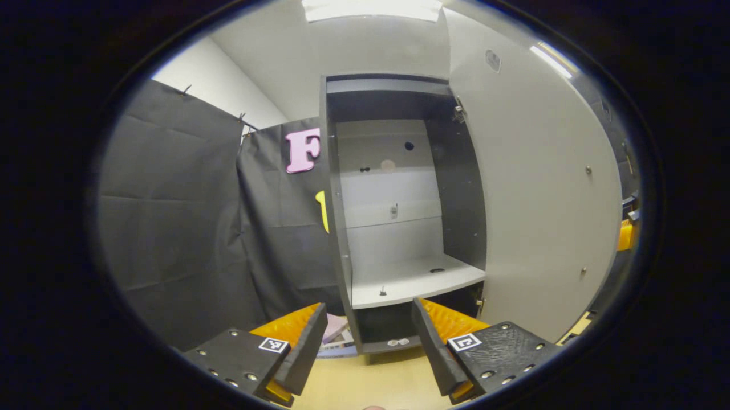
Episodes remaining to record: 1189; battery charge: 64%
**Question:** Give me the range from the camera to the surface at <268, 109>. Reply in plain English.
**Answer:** Close to 2.026 metres.

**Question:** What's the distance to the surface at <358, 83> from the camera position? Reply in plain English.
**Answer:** That's 0.399 metres.

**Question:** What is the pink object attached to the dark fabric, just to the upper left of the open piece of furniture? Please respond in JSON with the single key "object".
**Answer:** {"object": "letter F"}

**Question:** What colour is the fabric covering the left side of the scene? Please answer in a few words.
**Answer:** Black or dark grey

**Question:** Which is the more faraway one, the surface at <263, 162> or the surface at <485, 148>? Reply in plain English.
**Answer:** The surface at <263, 162>, by depth.

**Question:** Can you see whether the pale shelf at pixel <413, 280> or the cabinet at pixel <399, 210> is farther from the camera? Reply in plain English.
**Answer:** The cabinet is further.

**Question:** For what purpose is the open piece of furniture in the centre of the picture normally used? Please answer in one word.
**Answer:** Storage

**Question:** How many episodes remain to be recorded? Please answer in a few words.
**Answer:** 1189 episodes

